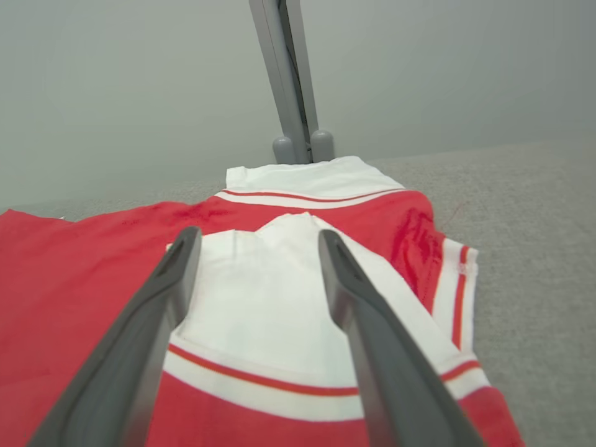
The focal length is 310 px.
Tell me the distance between the camera and point [443, 182]. (in millimetres) A rough figure will do. Tell me briefly.
Answer: 235 millimetres or so.
Tell me the distance between the camera and point [280, 132]. (in millimetres) A rough figure will do. Tell me briefly.
Answer: 541 millimetres or so.
Tell me the distance between the camera and point [463, 276]. (in millimetres) A rough figure will do. Tell me briefly.
Answer: 166 millimetres or so.
